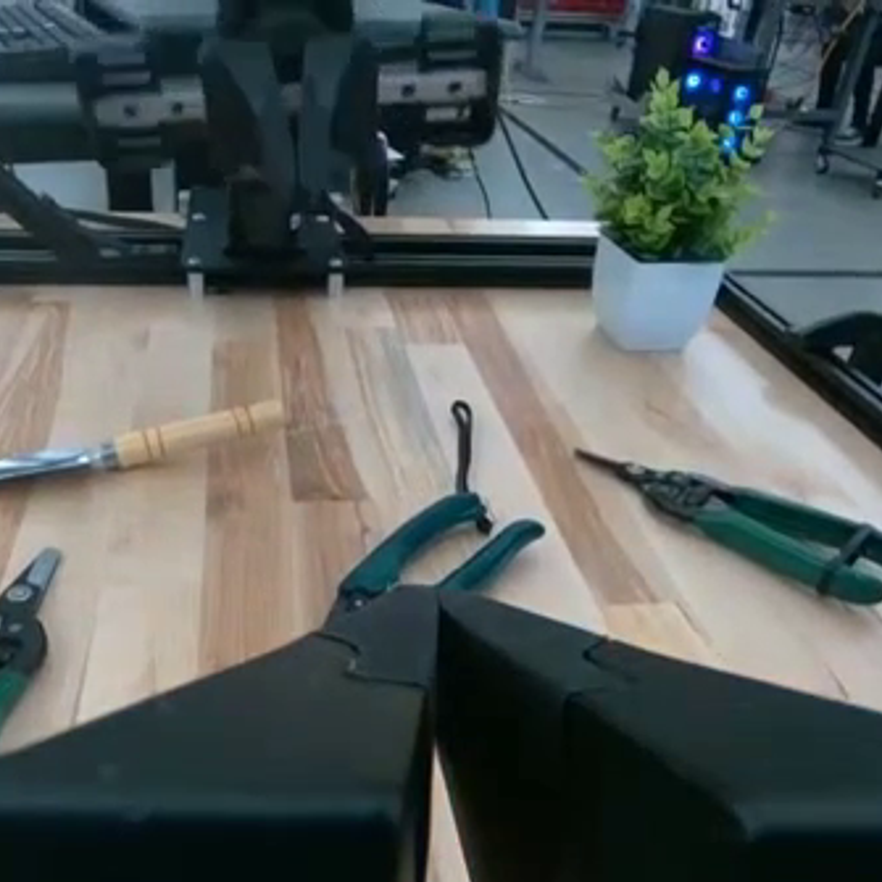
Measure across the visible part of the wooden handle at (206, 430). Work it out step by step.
Physical size ~ 9.0 cm
Endpoints: (117, 453), (283, 412)
Size in pixels = sqrt((283 - 117)**2 + (453 - 412)**2) = 171 px
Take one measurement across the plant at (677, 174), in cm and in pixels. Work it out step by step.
Physical size ~ 10.4 cm
Endpoints: (677, 88), (677, 259)
Size in pixels = 259 - 88 = 171 px
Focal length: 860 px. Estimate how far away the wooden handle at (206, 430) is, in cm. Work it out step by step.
Distance from the camera = focal length * physical size / size in pixels = 860 * 9.0 / 171 = 45.3 cm
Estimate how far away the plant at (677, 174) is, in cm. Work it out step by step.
Distance from the camera = focal length * physical size / size in pixels = 860 * 10.4 / 171 = 52.3 cm
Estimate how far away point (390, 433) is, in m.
0.50
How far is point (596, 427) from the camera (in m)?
0.51
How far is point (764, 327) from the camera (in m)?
0.63
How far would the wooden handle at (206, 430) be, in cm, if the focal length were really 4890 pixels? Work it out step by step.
Distance from the camera = focal length * physical size / size in pixels = 4890 * 9.0 / 171 = 257.4 cm
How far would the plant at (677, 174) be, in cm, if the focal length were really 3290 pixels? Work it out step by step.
Distance from the camera = focal length * physical size / size in pixels = 3290 * 10.4 / 171 = 200.1 cm
